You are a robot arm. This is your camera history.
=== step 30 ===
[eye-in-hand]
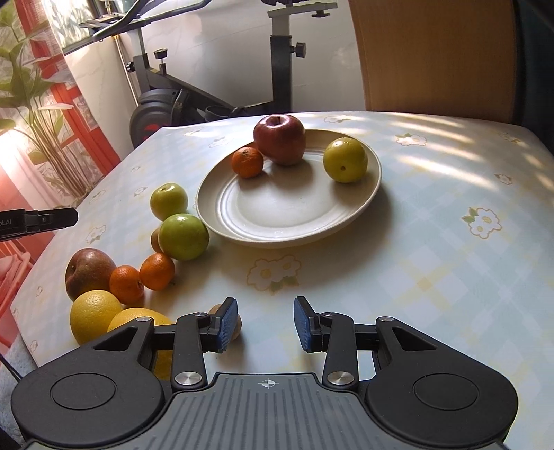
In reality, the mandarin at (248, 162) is 4.0 centimeters wide.
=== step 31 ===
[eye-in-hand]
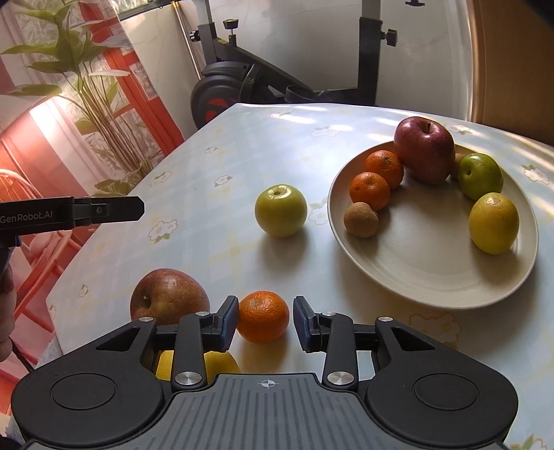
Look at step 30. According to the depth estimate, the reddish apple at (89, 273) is 20.6 centimeters from the camera.
